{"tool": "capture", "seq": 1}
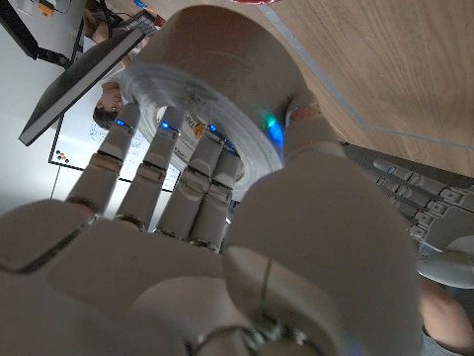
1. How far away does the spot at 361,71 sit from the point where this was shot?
Roughly 35.6 cm.
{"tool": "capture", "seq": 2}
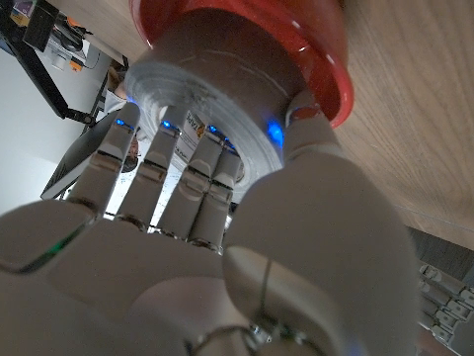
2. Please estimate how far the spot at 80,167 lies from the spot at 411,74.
Straight line: 58.9 cm.
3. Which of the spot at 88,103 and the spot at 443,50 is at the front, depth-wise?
The spot at 443,50 is in front.
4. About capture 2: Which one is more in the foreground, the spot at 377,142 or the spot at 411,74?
The spot at 411,74 is closest.
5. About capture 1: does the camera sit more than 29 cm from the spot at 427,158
yes
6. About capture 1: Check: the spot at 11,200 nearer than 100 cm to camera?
no
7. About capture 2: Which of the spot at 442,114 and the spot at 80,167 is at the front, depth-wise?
That's the spot at 442,114.
